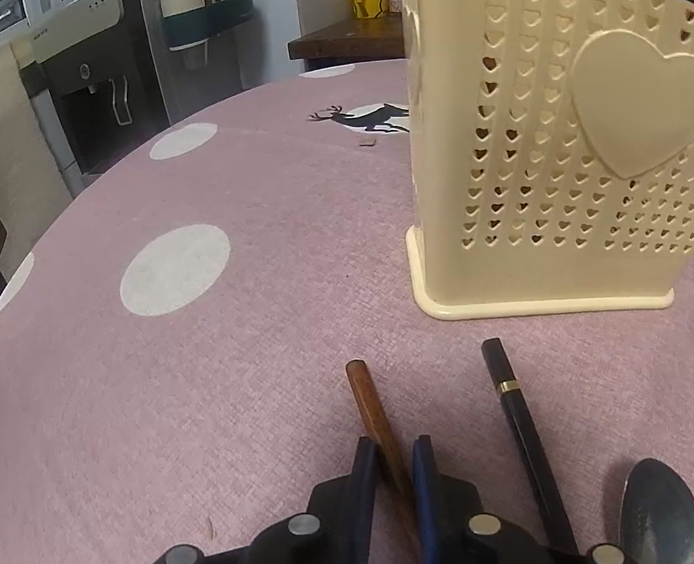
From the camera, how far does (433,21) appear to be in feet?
0.273

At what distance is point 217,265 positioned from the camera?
0.204 metres

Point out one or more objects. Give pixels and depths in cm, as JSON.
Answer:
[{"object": "round table", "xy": [211, 379], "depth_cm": 15.4}, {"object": "black chopstick", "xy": [525, 431], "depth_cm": 11.8}, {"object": "brown wooden chopstick", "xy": [371, 405], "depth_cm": 13.4}, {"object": "cream perforated utensil holder", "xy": [583, 137], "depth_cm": 9.9}, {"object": "metal spoon", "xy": [659, 516], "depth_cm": 7.7}]

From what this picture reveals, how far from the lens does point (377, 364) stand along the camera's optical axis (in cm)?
15.0

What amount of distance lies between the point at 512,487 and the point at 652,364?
8.6 centimetres

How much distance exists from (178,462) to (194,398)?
27 mm

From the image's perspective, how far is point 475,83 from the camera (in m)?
0.091

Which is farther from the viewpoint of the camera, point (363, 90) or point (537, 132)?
point (363, 90)

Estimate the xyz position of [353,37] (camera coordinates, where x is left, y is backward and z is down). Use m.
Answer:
(0.003, -0.633, -0.449)

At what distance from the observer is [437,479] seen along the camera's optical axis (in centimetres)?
8.9

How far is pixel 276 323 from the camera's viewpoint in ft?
0.558

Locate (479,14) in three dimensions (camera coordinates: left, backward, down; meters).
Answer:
(-0.029, -0.077, -0.066)

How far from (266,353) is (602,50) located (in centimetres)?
15.8

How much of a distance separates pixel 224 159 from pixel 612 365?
29.0 cm

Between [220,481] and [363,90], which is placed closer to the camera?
[220,481]

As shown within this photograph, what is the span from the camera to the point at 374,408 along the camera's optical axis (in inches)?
5.25

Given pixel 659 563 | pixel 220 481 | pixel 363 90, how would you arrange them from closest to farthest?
pixel 659 563
pixel 220 481
pixel 363 90

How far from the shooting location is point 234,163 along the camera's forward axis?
287 millimetres
